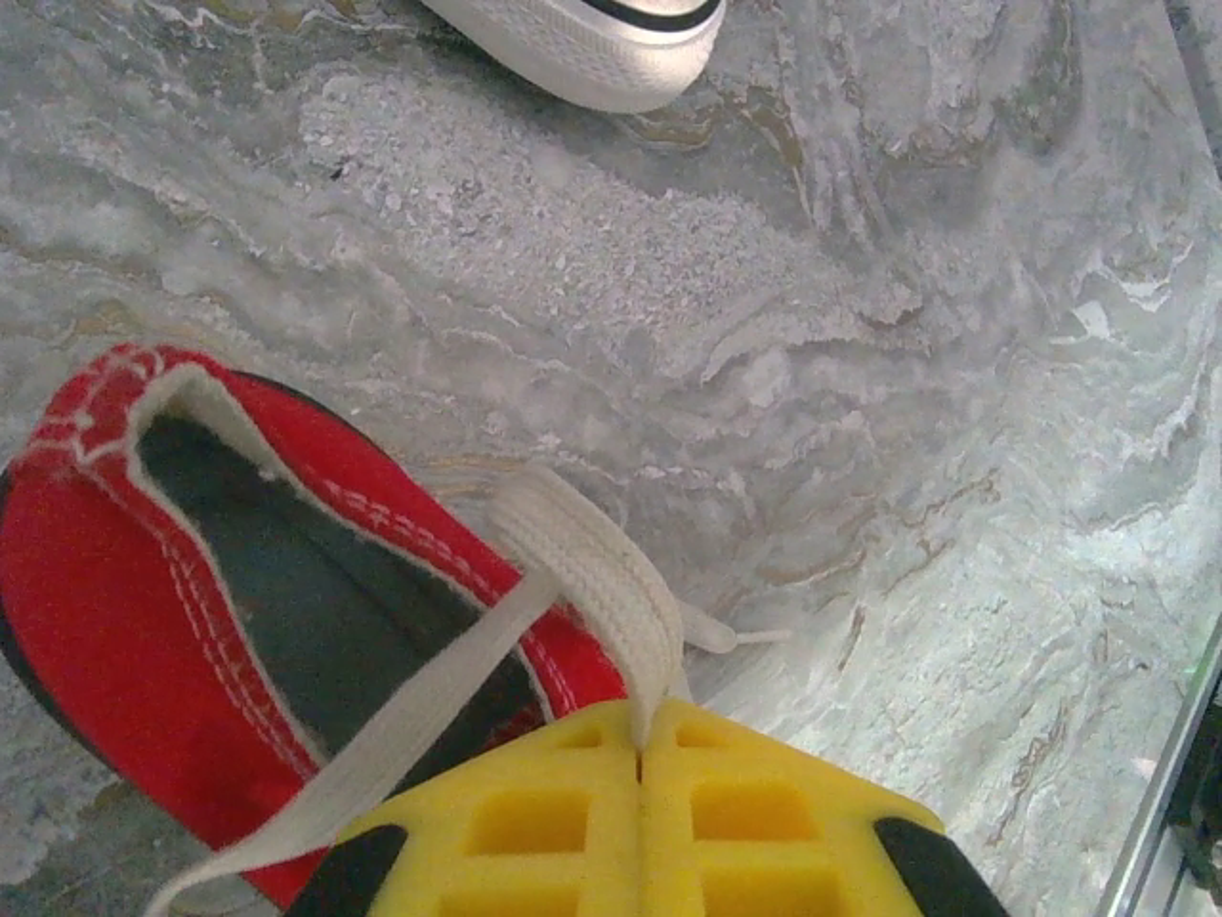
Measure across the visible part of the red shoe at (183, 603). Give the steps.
True size: about 6.1 cm
Opposite edges: (70, 731), (344, 423)
Size in the image = sqrt((344 - 70)^2 + (731 - 423)^2) = 412 px
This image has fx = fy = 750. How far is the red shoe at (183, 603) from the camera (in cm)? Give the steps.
Depth = focal length * true size / size in the image = 750 * 6.1 / 412 = 11.1 cm
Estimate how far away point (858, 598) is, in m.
0.256
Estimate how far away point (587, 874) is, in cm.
5.8
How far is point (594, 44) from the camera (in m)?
0.172
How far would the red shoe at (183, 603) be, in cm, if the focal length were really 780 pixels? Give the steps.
Depth = focal length * true size / size in the image = 780 * 6.1 / 412 = 11.5 cm
